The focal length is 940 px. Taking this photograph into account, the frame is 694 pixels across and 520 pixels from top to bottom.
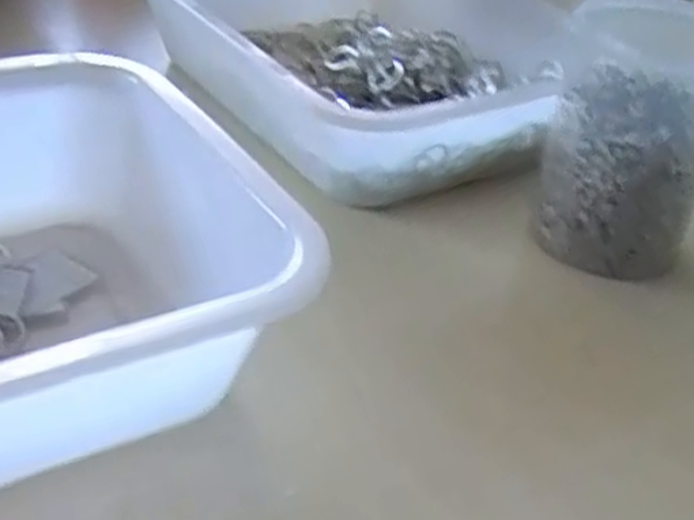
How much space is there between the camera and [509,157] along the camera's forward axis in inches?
22.74

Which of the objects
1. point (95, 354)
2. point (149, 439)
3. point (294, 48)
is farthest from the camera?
point (294, 48)

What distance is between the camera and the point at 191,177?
0.506 metres

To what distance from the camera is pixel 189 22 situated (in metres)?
0.611

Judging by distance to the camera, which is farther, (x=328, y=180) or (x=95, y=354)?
(x=328, y=180)

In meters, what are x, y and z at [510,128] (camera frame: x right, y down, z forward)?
(0.097, -0.078, 0.553)

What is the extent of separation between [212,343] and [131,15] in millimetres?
594

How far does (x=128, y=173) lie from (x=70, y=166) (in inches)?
1.23

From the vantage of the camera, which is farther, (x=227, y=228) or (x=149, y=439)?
(x=227, y=228)

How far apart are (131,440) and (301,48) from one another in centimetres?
42.5

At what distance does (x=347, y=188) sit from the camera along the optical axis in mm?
560

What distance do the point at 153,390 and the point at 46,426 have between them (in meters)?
0.041

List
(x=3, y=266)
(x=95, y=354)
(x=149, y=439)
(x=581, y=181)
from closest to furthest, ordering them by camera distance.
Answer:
(x=95, y=354) → (x=149, y=439) → (x=3, y=266) → (x=581, y=181)

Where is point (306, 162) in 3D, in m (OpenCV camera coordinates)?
(-0.024, -0.059, 0.566)

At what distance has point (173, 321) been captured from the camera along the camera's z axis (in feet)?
1.090

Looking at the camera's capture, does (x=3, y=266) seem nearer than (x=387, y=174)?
Yes

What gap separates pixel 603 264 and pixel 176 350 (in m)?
0.293

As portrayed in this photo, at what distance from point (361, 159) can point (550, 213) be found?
0.112 metres

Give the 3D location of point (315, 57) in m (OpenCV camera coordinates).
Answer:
(-0.025, -0.156, 0.724)

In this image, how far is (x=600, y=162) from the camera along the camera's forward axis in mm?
499

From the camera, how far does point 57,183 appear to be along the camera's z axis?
0.510 metres

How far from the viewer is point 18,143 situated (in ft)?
1.630

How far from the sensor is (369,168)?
0.538 m
